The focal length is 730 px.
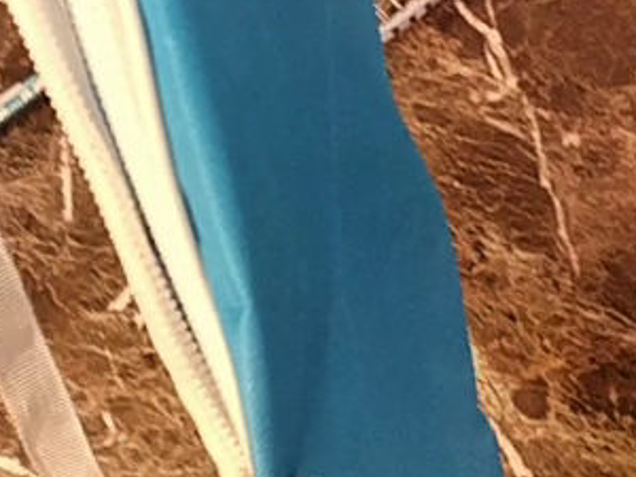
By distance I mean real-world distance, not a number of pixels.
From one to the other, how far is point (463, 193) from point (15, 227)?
0.730 feet

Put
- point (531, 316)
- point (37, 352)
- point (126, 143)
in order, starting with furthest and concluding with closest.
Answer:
point (37, 352) → point (531, 316) → point (126, 143)

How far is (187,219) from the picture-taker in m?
0.085

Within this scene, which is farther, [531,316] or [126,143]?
[531,316]

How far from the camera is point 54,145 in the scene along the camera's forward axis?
0.365 meters

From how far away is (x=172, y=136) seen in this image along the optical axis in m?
0.083

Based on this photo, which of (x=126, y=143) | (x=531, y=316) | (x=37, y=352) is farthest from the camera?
(x=37, y=352)

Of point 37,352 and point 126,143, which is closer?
point 126,143

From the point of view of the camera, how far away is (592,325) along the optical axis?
28.8 cm

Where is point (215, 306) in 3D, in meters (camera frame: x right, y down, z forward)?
(-0.012, 0.008, 0.088)

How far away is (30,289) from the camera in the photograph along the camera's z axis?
0.340 metres

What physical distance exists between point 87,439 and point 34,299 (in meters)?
0.076

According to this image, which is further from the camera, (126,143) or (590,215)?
(590,215)

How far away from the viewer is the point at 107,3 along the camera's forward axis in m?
0.076

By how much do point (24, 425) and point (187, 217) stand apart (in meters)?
0.269

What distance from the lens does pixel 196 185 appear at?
0.084 metres

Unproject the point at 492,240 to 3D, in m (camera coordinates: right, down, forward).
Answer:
(0.075, 0.002, 0.308)

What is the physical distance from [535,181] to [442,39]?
0.086 metres

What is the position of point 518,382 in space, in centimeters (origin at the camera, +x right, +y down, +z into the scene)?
(8.2, 6.0, 28.7)

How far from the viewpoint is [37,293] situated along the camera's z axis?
1.110 feet

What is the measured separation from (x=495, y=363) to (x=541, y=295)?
0.035 metres

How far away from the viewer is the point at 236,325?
89 millimetres

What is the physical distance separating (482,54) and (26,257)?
0.810ft
